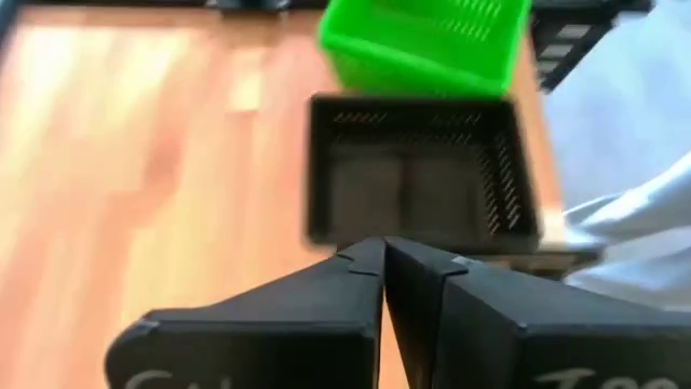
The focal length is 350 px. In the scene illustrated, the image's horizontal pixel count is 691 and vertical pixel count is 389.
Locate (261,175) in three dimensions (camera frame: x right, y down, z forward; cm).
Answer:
(-11.7, -3.1, 47.4)

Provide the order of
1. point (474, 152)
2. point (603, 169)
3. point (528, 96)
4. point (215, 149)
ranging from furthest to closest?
point (603, 169) > point (215, 149) > point (528, 96) > point (474, 152)

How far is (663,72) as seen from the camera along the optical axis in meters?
1.427

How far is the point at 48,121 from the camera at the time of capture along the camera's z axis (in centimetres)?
48.2

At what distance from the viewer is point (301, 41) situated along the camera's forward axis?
0.562m

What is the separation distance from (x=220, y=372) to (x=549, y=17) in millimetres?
677

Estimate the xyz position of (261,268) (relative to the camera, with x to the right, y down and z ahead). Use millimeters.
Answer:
(-106, 86, 430)

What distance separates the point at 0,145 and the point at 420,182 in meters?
0.554

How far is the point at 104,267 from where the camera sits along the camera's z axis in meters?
0.418

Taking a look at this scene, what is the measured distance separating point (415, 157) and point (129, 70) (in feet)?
1.519

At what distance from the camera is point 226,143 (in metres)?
0.489

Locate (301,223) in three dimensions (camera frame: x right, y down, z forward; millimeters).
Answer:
(-60, 32, 454)

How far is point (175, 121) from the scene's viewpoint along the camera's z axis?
19.52 inches

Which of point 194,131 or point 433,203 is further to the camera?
point 194,131

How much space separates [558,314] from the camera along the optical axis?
4.5 centimetres

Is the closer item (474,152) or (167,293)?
(474,152)

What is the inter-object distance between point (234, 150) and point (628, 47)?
178.1cm

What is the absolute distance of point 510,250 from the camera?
0.828 feet

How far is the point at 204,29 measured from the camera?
559 millimetres

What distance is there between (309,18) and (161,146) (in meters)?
0.314

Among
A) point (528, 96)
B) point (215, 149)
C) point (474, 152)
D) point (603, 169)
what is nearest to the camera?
point (474, 152)

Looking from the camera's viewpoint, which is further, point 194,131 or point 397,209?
point 194,131

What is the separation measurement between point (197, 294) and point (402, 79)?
33.4 cm
